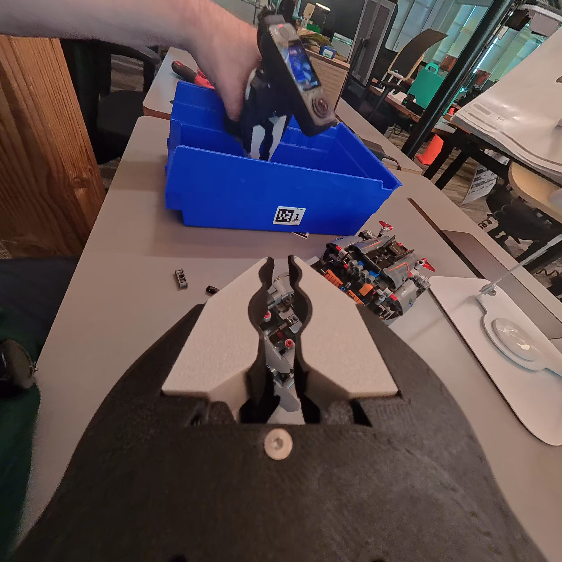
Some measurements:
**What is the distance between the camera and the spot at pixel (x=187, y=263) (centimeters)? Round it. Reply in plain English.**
Measured from the camera, the spot at pixel (x=187, y=263) is 27 cm away.

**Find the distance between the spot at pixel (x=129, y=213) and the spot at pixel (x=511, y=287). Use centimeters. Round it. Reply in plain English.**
The distance of the spot at pixel (x=129, y=213) from the spot at pixel (x=511, y=287) is about 63 cm.

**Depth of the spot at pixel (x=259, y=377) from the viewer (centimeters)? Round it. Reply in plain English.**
In camera coordinates, the spot at pixel (x=259, y=377) has a depth of 8 cm.

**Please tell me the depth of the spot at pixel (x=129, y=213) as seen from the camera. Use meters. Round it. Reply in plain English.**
The estimated depth of the spot at pixel (x=129, y=213) from the camera is 0.29 m.

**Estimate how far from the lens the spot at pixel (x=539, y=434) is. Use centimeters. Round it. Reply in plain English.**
The spot at pixel (x=539, y=434) lies at roughly 24 cm from the camera.

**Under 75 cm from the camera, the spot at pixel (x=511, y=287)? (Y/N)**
Y.

